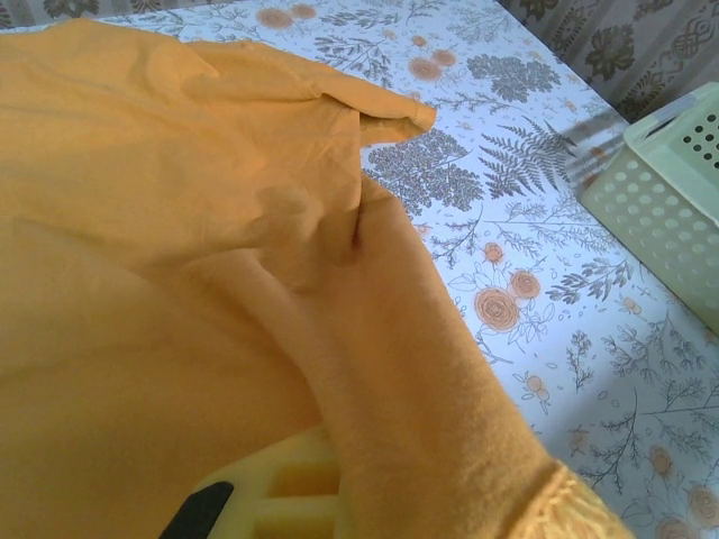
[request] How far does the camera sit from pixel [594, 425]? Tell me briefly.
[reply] The camera is separated from pixel [594, 425] by 327 millimeters.
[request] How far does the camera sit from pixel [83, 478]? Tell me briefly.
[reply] The camera is separated from pixel [83, 478] by 224 millimeters.
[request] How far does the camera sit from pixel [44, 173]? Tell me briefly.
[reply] The camera is separated from pixel [44, 173] by 318 millimeters.
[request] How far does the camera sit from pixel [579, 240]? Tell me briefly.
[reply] The camera is separated from pixel [579, 240] by 421 millimeters.
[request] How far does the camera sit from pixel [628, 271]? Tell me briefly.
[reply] The camera is separated from pixel [628, 271] by 415 millimeters.
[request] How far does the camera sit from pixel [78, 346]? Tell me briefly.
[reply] The camera is separated from pixel [78, 346] by 252 millimeters.
